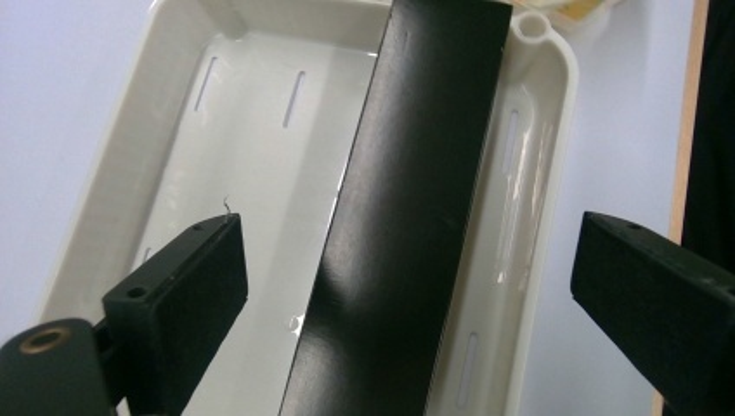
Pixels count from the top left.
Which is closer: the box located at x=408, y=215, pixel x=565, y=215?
Looks like the box located at x=408, y=215.
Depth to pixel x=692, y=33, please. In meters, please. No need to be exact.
That's 0.20 meters.
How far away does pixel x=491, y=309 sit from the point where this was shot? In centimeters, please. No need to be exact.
Its depth is about 18 centimeters.
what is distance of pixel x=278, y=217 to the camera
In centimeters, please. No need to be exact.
I'd estimate 20 centimeters.
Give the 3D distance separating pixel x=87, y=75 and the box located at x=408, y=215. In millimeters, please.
224 millimeters
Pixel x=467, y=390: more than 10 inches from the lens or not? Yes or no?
no
